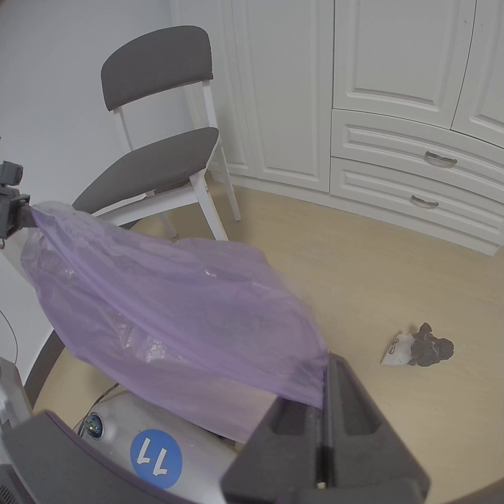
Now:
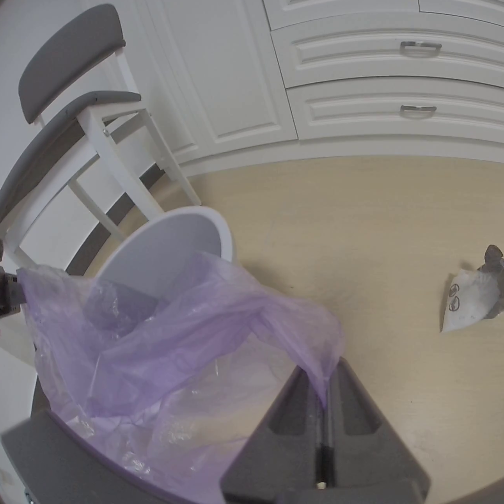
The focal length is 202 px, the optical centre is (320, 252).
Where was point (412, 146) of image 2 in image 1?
[413, 224]
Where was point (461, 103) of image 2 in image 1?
[459, 205]
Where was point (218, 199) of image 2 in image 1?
[256, 221]
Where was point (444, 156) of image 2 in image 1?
[436, 237]
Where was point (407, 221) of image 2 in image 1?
[386, 286]
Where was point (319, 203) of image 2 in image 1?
[331, 254]
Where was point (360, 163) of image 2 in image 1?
[370, 227]
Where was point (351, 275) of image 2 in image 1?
[338, 314]
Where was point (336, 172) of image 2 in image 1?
[350, 229]
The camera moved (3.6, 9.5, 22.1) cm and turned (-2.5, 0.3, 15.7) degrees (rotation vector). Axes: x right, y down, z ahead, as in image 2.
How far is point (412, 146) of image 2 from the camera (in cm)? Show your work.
In image 1: (413, 224)
Lens distortion: too large to triangulate
Estimated depth: about 60.3 cm
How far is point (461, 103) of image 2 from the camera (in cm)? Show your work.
In image 1: (459, 205)
Lens distortion: too large to triangulate
Estimated depth: about 43.5 cm
